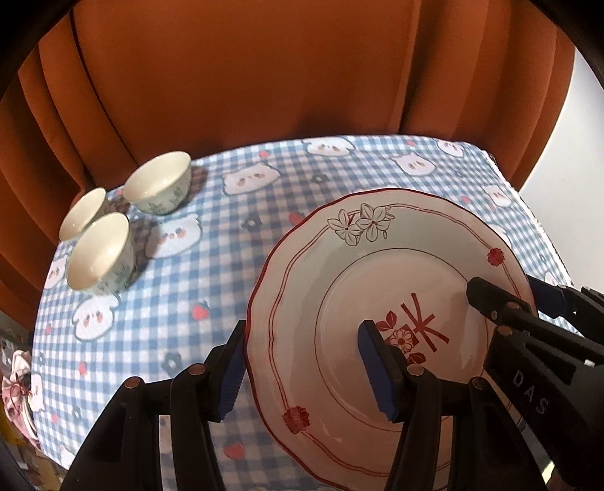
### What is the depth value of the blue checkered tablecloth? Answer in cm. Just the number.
28.2

